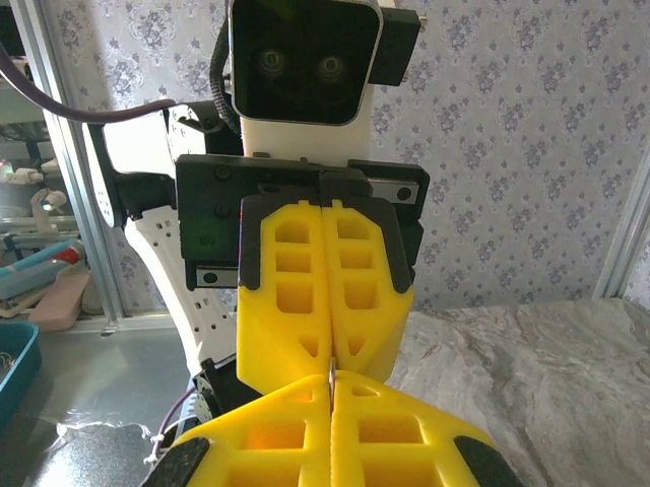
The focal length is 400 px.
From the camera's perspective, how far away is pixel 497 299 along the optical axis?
85.2cm

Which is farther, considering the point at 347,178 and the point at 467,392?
the point at 467,392

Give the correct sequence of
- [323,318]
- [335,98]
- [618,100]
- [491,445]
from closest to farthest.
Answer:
[491,445] < [323,318] < [335,98] < [618,100]

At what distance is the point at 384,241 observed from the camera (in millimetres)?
126

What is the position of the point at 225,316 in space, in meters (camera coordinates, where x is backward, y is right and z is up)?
(-0.458, -0.116, -0.083)

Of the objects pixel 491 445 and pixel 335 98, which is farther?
pixel 335 98

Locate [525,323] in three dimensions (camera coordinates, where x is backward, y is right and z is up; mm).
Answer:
(-735, 372, -148)

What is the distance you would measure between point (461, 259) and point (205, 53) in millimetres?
589

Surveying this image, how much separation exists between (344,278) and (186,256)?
0.253 feet

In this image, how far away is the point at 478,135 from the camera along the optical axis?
0.69 meters

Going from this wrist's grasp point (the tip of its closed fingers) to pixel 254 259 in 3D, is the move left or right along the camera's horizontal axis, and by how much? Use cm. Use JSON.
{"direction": "left", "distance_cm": 2.2}

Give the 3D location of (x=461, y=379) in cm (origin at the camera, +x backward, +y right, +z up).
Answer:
(-60.8, 20.8, -20.9)

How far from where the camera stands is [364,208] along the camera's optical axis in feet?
0.44

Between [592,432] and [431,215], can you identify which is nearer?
[592,432]

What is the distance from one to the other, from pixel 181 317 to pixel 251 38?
381 mm

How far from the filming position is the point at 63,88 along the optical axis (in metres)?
0.58

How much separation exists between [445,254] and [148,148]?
0.59 m

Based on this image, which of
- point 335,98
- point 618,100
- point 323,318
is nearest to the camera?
point 323,318

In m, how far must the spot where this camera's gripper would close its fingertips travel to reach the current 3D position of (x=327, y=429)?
0.03

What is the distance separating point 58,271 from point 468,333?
2.752ft

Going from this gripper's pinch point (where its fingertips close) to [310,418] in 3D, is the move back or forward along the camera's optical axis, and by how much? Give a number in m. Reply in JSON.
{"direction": "back", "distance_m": 0.023}

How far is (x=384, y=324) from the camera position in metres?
0.11

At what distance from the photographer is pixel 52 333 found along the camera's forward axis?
27.68 inches

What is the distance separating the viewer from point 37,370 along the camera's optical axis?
1.987ft

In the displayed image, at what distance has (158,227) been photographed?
461mm

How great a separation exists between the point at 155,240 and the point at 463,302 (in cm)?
64.2

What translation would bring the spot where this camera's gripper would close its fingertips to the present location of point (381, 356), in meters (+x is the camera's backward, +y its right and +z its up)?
(-0.013, 0.014, 0.005)
